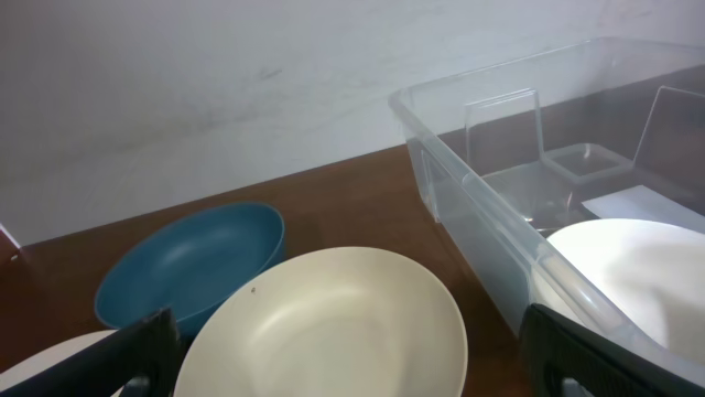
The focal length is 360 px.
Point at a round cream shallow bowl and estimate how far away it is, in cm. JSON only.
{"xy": [342, 326], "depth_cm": 31.5}
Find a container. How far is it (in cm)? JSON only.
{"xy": [554, 136], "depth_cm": 46.7}
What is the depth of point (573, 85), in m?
0.439
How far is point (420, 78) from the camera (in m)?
0.585
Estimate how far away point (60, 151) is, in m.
0.558
